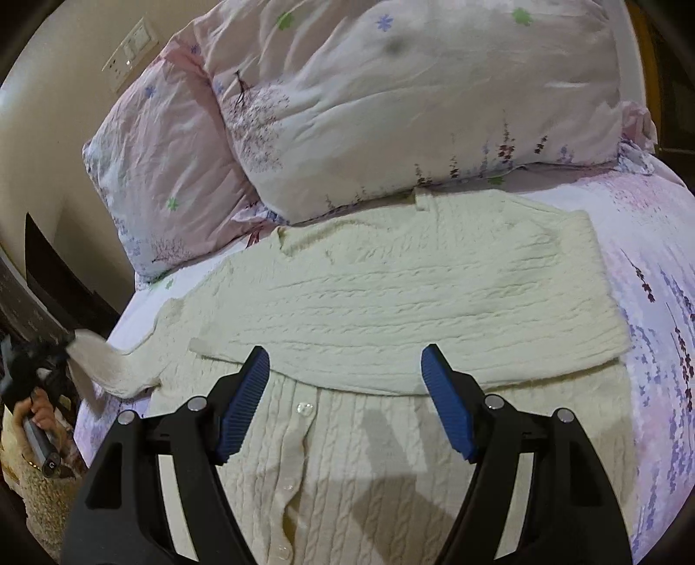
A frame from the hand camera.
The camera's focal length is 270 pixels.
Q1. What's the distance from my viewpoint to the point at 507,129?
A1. The point at 507,129 appears at a camera distance of 19.4 cm.

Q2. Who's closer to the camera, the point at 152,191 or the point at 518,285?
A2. Of the point at 152,191 and the point at 518,285, the camera is closer to the point at 518,285.

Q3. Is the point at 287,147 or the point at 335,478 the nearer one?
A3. Of the point at 287,147 and the point at 335,478, the lower depth value goes to the point at 335,478.

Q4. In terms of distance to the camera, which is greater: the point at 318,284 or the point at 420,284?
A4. Of the point at 318,284 and the point at 420,284, the more remote from the camera is the point at 318,284.

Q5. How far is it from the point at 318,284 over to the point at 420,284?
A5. Between the point at 318,284 and the point at 420,284, the distance is 9.8 cm.

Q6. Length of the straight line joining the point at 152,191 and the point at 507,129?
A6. Straight-line distance, the point at 152,191 to the point at 507,129: 50.0 cm.

